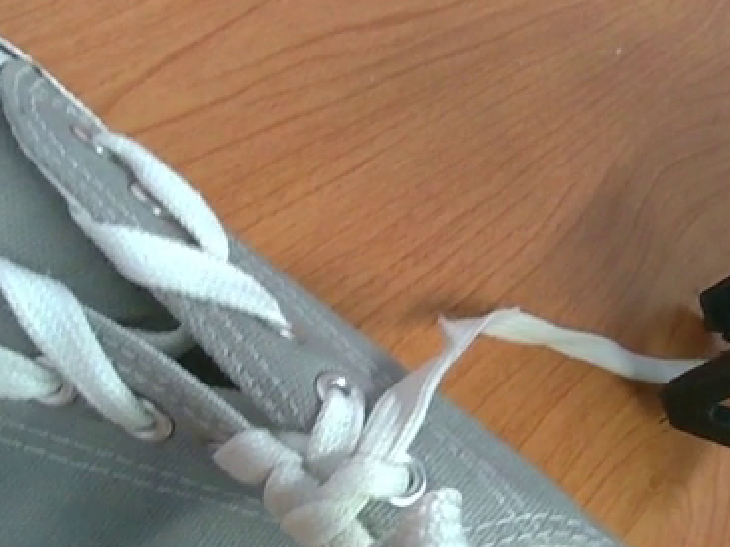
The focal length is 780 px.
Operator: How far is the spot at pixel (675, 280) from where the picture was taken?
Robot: Approx. 10.7 inches.
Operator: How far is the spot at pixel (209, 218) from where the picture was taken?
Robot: Approx. 5.5 inches.
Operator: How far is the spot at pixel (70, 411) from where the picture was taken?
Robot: Approx. 5.1 inches.
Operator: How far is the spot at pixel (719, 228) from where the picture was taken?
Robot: Approx. 11.7 inches.
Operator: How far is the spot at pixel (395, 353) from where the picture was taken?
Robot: Approx. 8.2 inches.
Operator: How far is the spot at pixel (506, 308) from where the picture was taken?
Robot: Approx. 9.1 inches.
